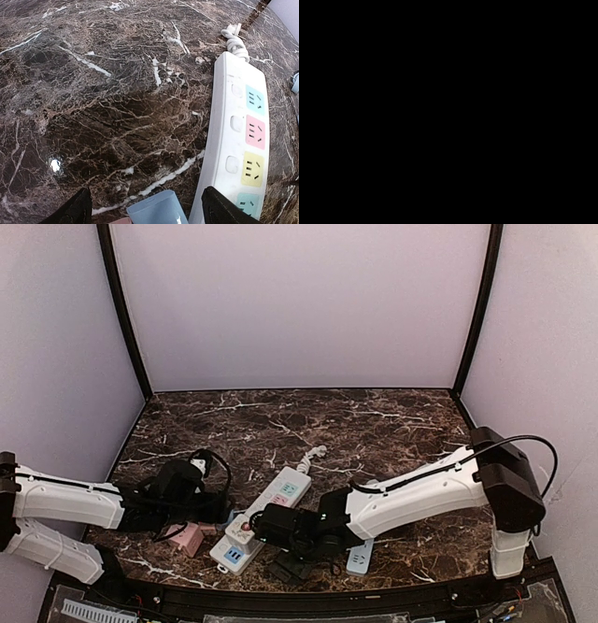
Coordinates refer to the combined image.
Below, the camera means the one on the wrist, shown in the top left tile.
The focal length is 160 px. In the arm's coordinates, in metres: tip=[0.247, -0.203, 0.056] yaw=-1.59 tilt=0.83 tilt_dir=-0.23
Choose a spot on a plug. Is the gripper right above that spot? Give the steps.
Plug: pixel (156, 210)
Spot straight below the gripper: (137, 190)
Offset right in the image ≈ 0.010 m
Offset up in the image ≈ -0.015 m
Image right, in the arm's axes = (cos(yaw), sin(yaw)) = (cos(-1.59), sin(-1.59)) = (-0.019, -1.000)
Image up, in the arm's axes = (-sin(yaw), cos(yaw)) = (1.000, -0.019)
Move = offset right * image right + offset up * image up = 0.010 * (-0.019, -1.000) + (-0.015) * (1.000, -0.019) = (-0.015, -0.010) m
Goal = tip + move = (0.247, -0.203) + (-0.015, -0.010) = (0.232, -0.213) m
Distance to move = sqrt((-0.015)^2 + (-0.010)^2) = 0.018 m
Lined up (within 0.02 m)? 0.018 < 0.02, so yes
